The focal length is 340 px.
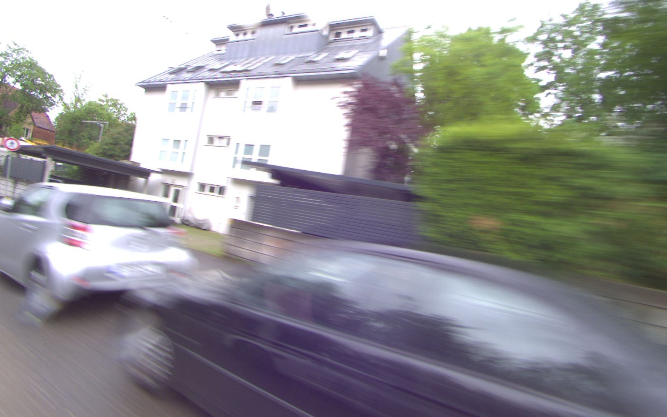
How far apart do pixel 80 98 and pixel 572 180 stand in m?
68.0

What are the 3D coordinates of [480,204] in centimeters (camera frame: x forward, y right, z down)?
(564, 240, -21)

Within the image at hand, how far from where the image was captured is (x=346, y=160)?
52.3ft

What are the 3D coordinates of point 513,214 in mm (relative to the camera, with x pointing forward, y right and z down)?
(5361, 2793, -46)

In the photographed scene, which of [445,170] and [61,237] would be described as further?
[445,170]

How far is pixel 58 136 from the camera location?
6353cm

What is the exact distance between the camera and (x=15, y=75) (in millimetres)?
40873

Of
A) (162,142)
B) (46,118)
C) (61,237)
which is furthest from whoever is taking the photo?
(46,118)

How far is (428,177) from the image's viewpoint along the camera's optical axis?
6.26 metres

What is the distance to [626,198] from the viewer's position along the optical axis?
466 cm

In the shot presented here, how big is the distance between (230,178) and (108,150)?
33.5ft

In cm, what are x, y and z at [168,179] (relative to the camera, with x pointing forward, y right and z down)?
(2133, -1038, -229)

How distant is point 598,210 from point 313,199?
550 centimetres

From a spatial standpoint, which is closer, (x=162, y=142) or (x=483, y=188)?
(x=483, y=188)

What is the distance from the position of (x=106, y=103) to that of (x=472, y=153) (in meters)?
68.3

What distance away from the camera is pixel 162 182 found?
70.8ft

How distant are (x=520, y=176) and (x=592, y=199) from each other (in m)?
0.98

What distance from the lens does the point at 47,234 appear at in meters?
3.83

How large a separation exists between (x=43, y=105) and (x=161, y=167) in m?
38.5

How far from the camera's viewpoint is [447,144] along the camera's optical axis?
6.06m

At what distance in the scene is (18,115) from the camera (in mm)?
45319

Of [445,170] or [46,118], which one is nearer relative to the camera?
[445,170]

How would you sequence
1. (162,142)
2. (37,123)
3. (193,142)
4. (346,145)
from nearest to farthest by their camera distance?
(346,145)
(193,142)
(162,142)
(37,123)
